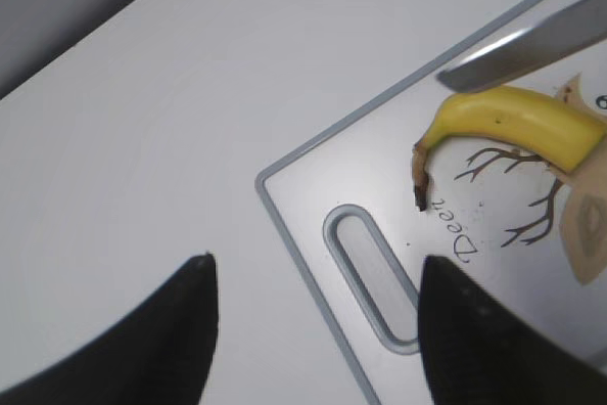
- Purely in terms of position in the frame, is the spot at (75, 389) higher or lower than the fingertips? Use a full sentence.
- The spot at (75, 389) is lower in the frame.
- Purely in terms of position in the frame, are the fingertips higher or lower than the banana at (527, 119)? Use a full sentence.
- In the frame, the fingertips appear lower than the banana at (527, 119).
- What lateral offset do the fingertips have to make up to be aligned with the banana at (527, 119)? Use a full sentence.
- The lateral shift required before the jaws line up with the banana at (527, 119) is 13.2 cm to the right.
